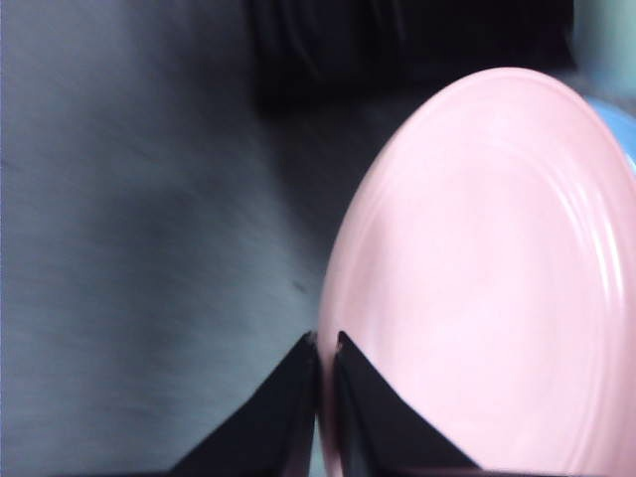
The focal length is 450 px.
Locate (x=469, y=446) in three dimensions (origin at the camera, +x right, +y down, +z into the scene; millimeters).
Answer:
(50, 73, 159)

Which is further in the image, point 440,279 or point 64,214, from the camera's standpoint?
point 64,214

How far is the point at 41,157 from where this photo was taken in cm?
25.6

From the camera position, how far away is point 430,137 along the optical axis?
0.159 meters

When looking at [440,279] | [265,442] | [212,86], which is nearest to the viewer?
[265,442]

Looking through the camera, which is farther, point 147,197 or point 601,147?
point 147,197

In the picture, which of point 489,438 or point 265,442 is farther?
point 489,438

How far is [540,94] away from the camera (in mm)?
183

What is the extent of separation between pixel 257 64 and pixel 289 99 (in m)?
0.033

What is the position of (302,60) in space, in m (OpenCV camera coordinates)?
(-0.014, -0.112, 0.282)

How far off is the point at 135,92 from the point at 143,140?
2.9 centimetres

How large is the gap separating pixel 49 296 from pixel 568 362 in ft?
0.879

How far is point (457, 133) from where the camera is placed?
16.6cm

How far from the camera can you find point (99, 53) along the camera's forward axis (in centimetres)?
26.7

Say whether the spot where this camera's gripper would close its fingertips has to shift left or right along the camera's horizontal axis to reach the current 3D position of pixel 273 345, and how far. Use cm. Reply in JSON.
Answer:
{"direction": "left", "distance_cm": 3.3}

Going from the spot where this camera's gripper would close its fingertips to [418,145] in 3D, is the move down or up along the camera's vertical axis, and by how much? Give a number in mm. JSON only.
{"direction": "up", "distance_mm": 62}

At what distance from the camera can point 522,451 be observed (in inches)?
7.24

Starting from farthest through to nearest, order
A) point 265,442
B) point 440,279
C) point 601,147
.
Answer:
point 601,147, point 440,279, point 265,442

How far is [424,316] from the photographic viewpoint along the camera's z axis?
5.83 inches

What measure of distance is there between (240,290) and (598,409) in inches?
7.71

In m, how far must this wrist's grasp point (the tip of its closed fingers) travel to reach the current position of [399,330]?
0.029

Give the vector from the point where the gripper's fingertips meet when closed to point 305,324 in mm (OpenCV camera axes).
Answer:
(-14, 24, 162)

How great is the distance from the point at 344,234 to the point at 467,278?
0.057m

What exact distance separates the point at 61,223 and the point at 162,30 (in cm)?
13.0

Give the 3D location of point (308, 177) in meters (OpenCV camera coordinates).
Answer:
(-0.011, -0.040, 0.289)

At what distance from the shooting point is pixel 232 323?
0.274 m

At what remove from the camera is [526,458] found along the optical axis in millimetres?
186
